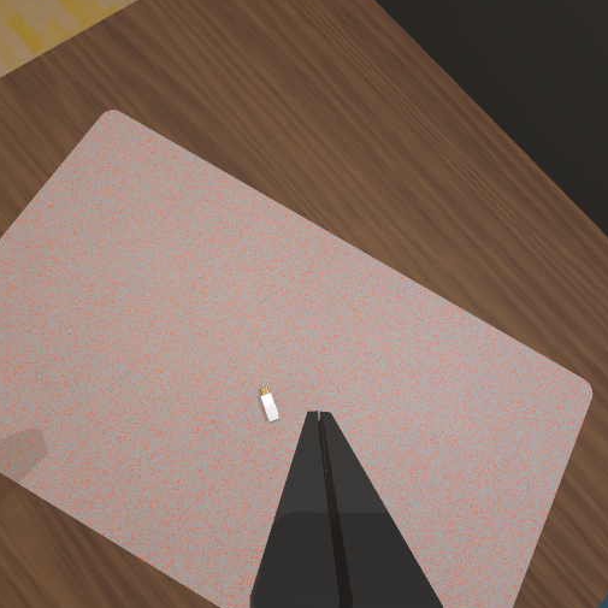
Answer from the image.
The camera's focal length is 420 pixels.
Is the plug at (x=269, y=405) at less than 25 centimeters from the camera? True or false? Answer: False
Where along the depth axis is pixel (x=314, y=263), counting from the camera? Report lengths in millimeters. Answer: Its depth is about 483 millimeters.
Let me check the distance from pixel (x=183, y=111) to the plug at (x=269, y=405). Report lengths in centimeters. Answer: About 36 centimeters apart.
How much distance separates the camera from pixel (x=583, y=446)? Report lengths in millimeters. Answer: Roughly 472 millimeters from the viewpoint.
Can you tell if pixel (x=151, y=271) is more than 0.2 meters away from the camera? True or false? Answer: True
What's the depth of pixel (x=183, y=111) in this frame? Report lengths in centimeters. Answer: Somewhere near 51 centimeters.
